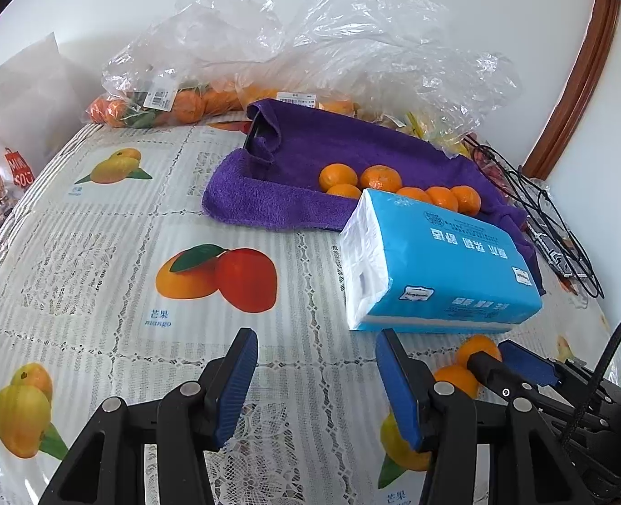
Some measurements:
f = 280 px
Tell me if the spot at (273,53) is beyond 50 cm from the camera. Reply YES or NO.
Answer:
NO
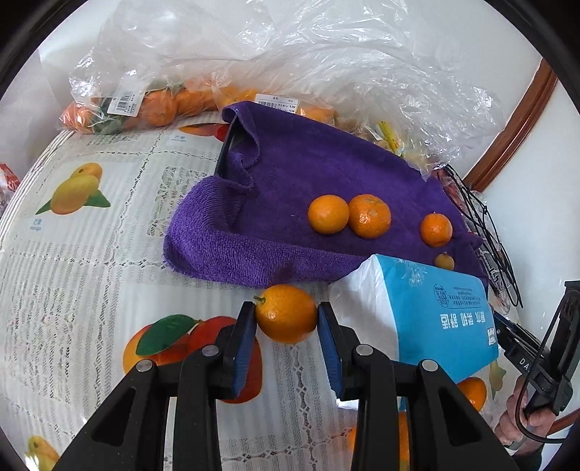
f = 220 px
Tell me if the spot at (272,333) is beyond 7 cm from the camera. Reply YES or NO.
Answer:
YES
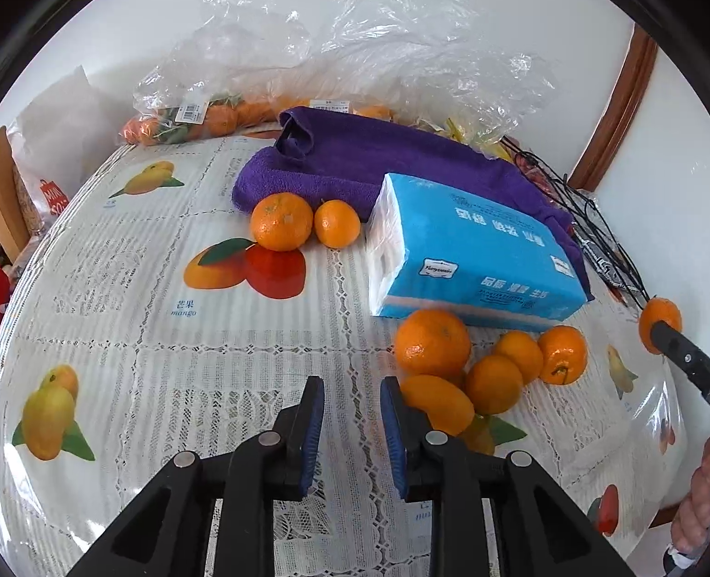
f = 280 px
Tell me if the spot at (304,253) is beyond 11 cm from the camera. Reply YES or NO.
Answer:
YES
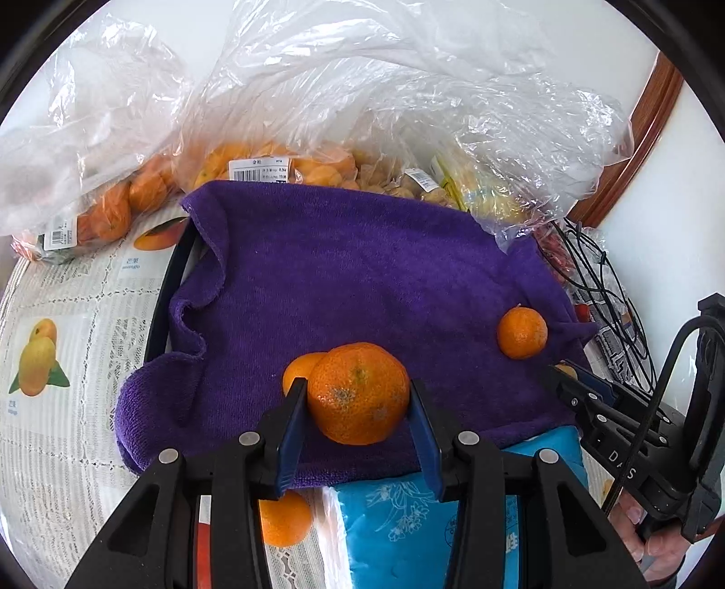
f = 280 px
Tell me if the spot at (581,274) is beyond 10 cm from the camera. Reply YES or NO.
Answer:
YES
